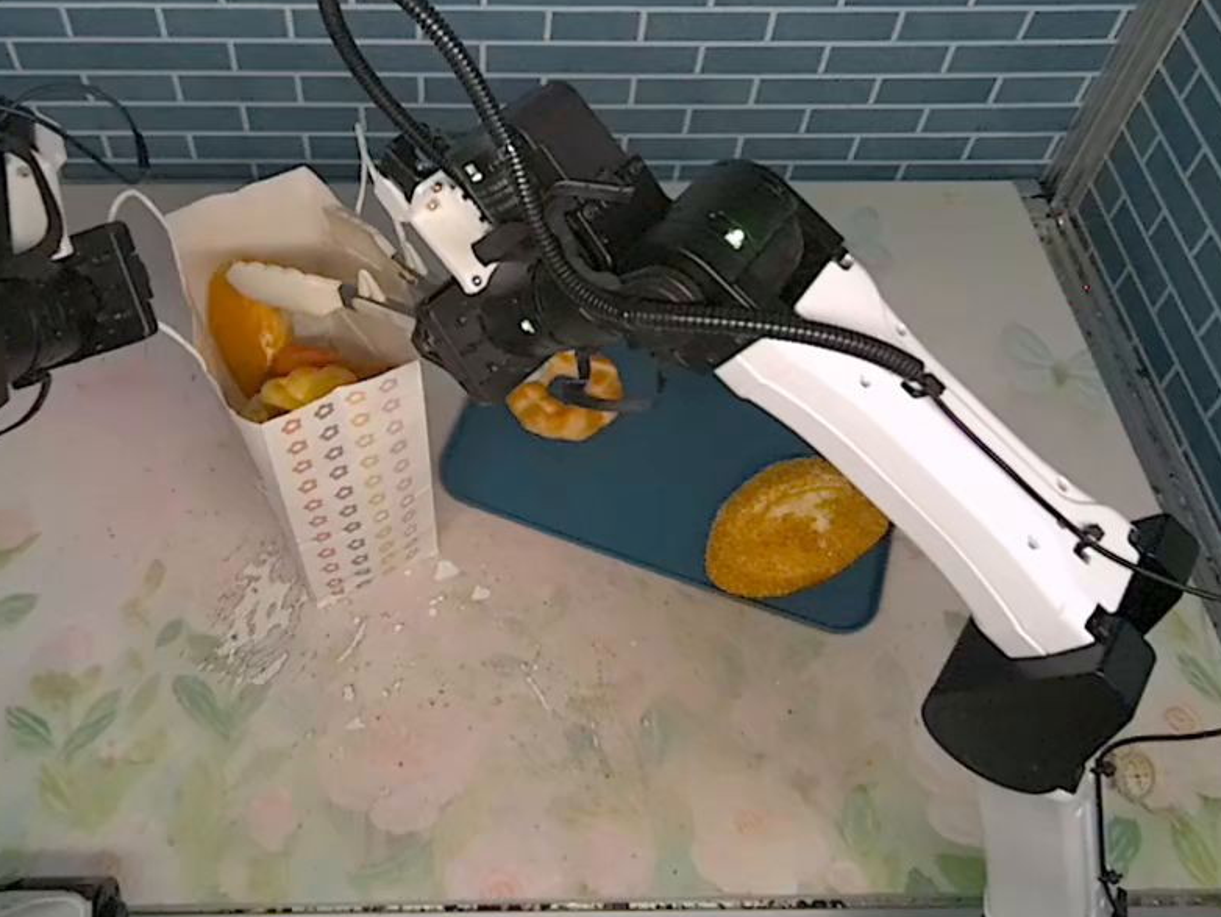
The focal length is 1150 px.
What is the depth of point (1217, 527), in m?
1.039
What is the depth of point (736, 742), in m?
0.870
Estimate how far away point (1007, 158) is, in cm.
125.9
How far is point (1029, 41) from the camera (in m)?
1.145
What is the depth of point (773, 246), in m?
0.484
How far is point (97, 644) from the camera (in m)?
0.920
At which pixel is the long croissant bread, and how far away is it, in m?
(303, 385), 0.813 m
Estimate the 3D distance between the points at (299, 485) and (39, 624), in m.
0.302
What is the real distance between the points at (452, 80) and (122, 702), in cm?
62.4
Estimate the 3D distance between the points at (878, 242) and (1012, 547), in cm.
78.7
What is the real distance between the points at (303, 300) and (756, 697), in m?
0.477
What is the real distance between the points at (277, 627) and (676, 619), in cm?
32.5
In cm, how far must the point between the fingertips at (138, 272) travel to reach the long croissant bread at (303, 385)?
14.9
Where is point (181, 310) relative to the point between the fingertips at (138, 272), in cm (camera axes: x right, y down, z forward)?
1.0, 2.5, 6.8
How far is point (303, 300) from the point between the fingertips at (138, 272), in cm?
10.6
